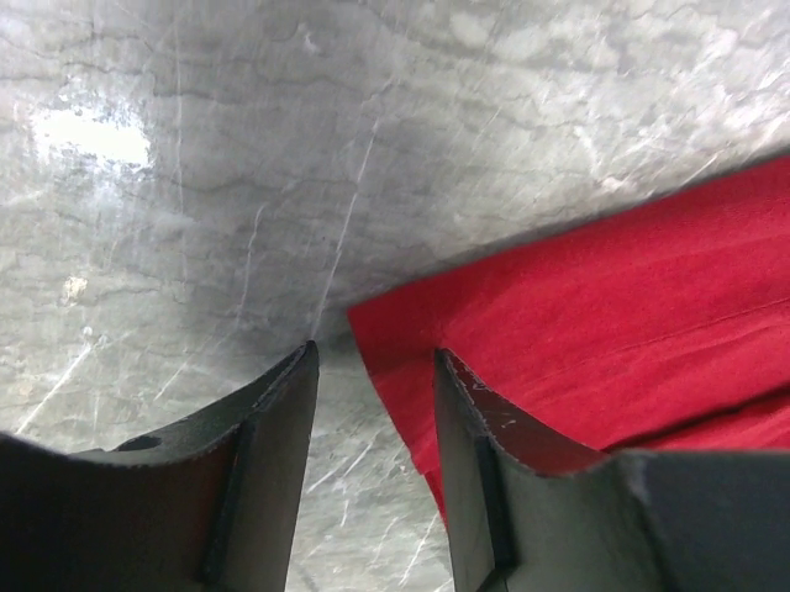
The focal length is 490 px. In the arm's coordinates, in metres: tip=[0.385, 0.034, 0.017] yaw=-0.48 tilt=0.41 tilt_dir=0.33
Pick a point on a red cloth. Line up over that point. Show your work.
Red cloth: at (637, 326)
Where the gripper would land: (372, 352)
Offset right in the picture ≈ 0.100 m
Offset up in the picture ≈ -0.009 m (measured in the arm's xy plane; from this camera angle, the point appears above the landing spot)
Picture right, in the arm's axes = (cos(yaw), sin(yaw)) = (cos(-0.48), sin(-0.48)) = (0.887, -0.462)
Picture up, in the arm's axes = (-sin(yaw), cos(yaw)) = (0.462, 0.887)
Move = offset right · picture right + offset up · picture up = 0.100 · (0.887, -0.462) + (-0.009) · (0.462, 0.887) = (0.085, -0.054) m
Goal = tip + move = (0.385, 0.034) + (0.085, -0.054) = (0.470, -0.020) m
Distance to move = √(0.085² + (-0.054)²) = 0.101 m
Already lined up (within 0.02 m)? 0.101 ≥ 0.02, so no
